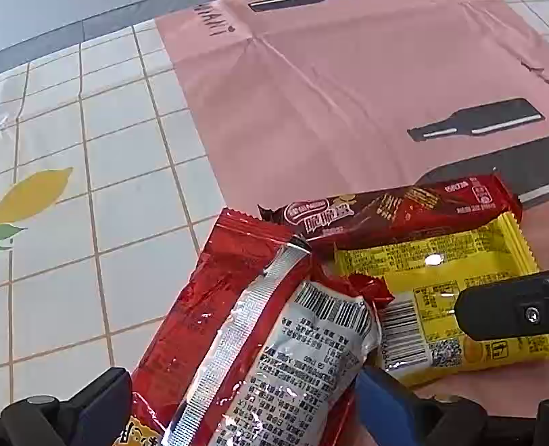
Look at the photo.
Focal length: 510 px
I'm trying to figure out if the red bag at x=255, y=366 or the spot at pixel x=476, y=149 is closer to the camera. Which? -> the red bag at x=255, y=366
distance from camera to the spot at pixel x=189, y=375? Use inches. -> 6.5 in
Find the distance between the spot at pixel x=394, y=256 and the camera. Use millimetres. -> 205 mm
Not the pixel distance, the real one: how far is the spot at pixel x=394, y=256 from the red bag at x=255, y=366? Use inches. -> 3.1 in
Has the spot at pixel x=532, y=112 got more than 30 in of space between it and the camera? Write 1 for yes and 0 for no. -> 0
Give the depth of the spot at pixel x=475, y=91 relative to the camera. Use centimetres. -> 30.6 cm
